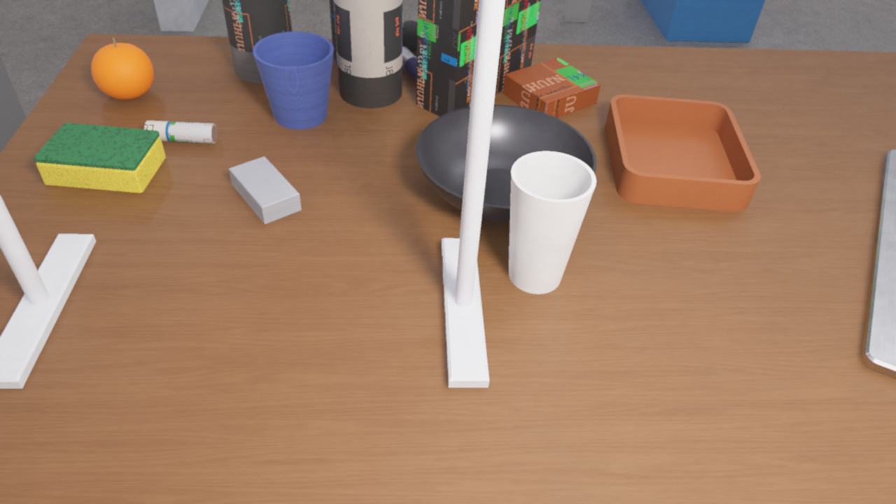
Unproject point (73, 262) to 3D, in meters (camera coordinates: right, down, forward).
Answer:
(-0.317, 0.009, 0.583)

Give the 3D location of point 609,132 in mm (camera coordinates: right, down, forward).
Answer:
(181, -134, 775)

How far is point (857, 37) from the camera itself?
251.4 cm

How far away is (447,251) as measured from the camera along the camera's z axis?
0.616 m

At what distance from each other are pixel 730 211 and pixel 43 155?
0.675 meters

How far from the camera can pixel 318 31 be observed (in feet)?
7.639

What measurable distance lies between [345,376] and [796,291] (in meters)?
0.407

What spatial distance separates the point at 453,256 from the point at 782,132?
465 mm

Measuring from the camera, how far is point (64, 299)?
56.1 centimetres

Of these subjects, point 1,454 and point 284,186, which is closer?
point 1,454

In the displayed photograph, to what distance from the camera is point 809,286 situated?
0.624m

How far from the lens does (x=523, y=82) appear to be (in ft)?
2.680

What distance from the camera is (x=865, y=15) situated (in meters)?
2.665

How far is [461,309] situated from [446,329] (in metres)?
0.022

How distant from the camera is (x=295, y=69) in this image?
27.86 inches

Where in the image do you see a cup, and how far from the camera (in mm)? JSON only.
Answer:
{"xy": [296, 85], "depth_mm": 723}

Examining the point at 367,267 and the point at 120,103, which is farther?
the point at 120,103

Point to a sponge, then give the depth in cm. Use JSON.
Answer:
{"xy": [101, 157], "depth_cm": 65.7}

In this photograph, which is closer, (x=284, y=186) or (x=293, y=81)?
(x=284, y=186)
